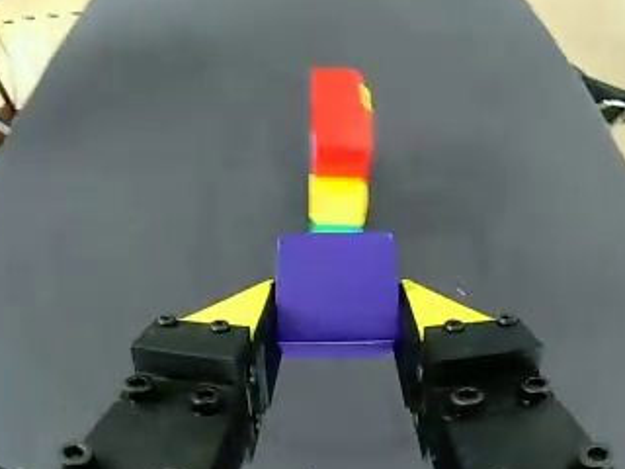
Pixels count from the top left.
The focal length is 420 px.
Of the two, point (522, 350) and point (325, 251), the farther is point (325, 251).
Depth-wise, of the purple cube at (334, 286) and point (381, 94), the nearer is the purple cube at (334, 286).
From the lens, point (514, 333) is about 8.0 cm away.
